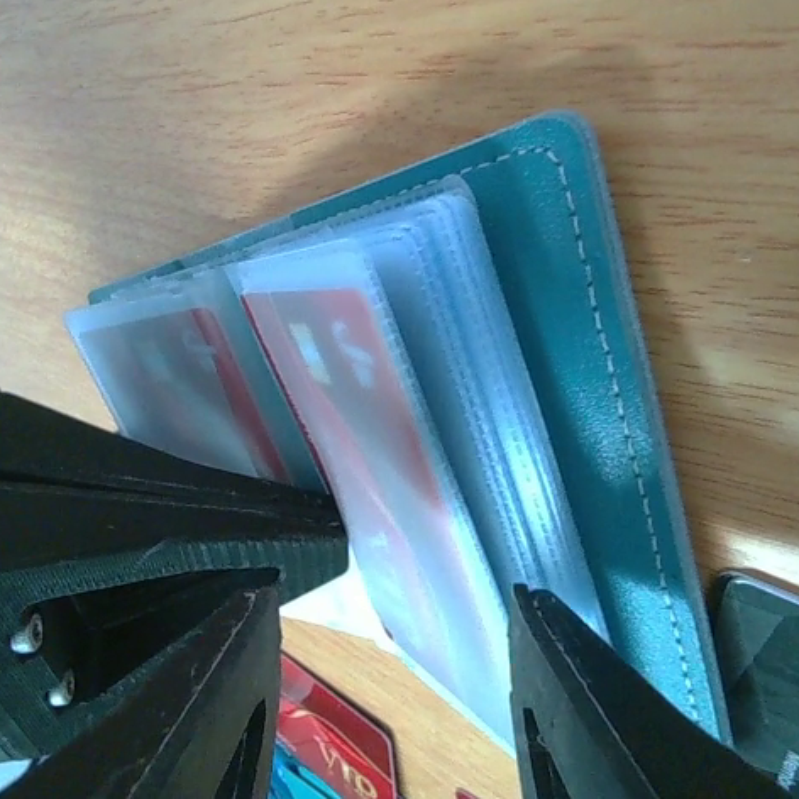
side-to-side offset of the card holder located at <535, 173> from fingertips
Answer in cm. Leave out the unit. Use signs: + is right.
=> 1.7
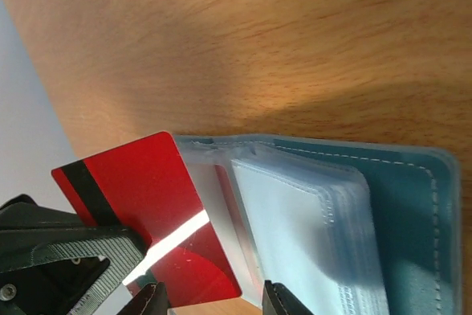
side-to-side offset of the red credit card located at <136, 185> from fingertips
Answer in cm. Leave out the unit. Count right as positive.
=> -3.1
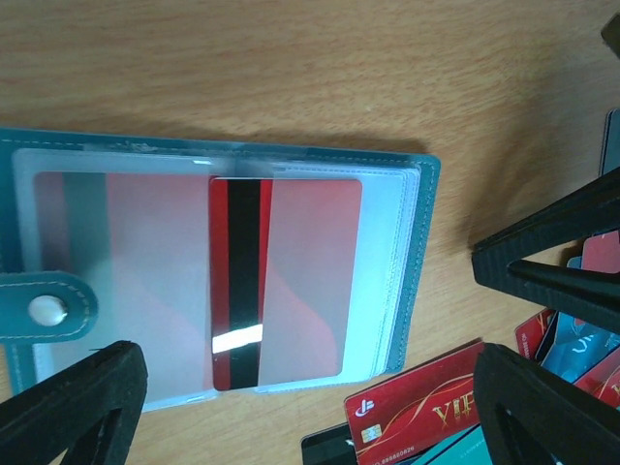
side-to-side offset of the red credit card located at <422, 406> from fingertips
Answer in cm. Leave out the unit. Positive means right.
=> 6.1
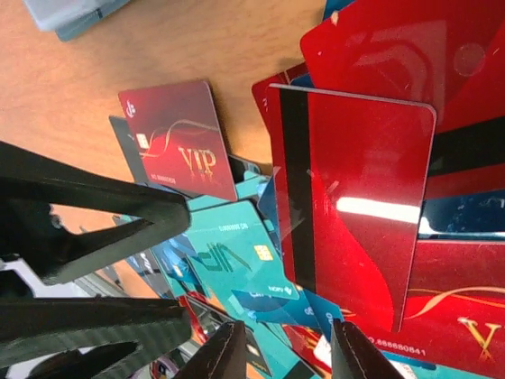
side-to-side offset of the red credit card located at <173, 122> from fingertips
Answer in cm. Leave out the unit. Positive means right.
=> -5.6
